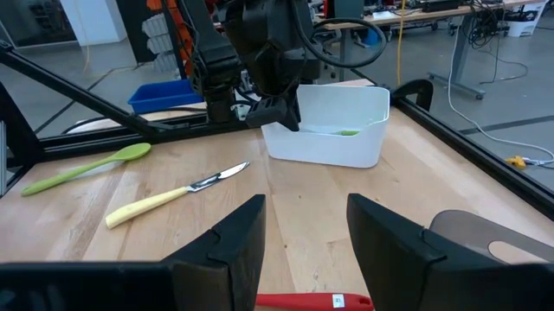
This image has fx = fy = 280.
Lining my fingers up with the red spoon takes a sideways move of 3.2 centimetres right.
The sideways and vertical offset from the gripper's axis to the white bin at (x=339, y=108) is 9.9 centimetres right and 4.1 centimetres down.
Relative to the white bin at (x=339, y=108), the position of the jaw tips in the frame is lower.
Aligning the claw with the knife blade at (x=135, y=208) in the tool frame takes 20.5 centimetres left and 14.2 centimetres down.
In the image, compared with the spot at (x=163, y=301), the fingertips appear higher.
